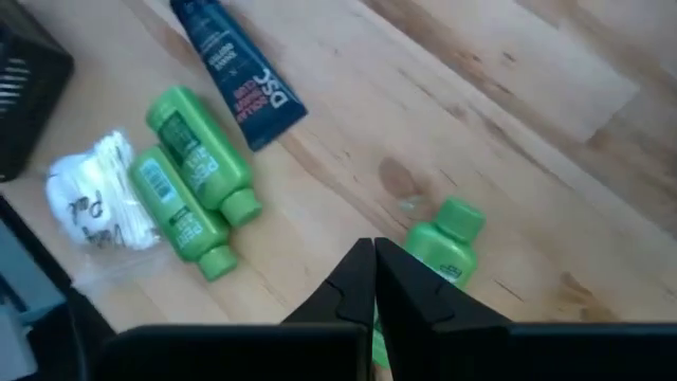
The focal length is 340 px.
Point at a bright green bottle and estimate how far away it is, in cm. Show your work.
Pixel: (194, 228)
Opposite edges: (134, 161), (229, 270)
Apparent span = sqrt((229 - 134)**2 + (270 - 161)**2) = 145 px
Actual span ~ 9.8 cm
Depth = focal length * actual span / apparent span = 340 * 9.8 / 145 = 23.0 cm
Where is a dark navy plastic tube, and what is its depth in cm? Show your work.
Pixel: (267, 107)
Opposite edges: (211, 77), (259, 50)
Apparent span = sqrt((259 - 211)**2 + (77 - 50)**2) = 55 px
Actual span ~ 3.4 cm
Depth = focal length * actual span / apparent span = 340 * 3.4 / 55 = 21.0 cm
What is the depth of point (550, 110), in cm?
17.3
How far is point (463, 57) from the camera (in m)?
0.183
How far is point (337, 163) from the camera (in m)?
0.210
